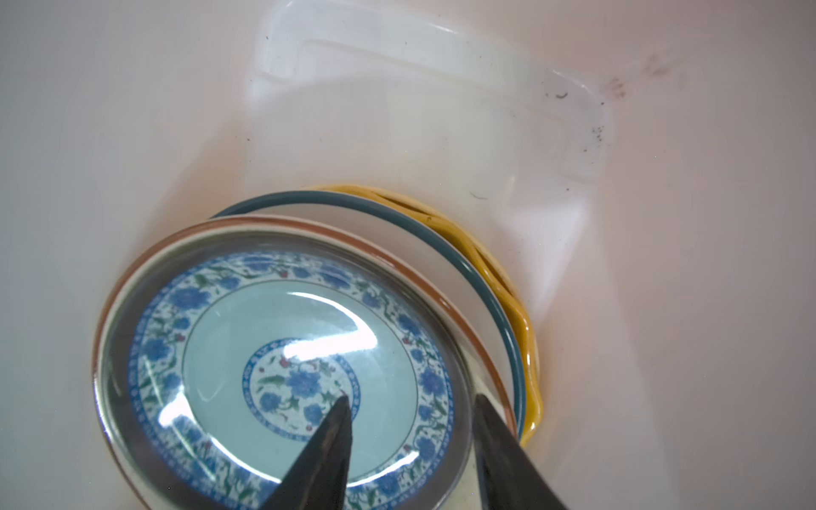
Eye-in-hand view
Q1. Which lateral side of the fingertips, as seen in the photo, is the wavy yellow plate at (520, 327) on?
A1. right

Q2. To bring the teal patterned plate at (265, 352) into line with the stationary gripper, toward which side of the picture should it be moved?
A2. right

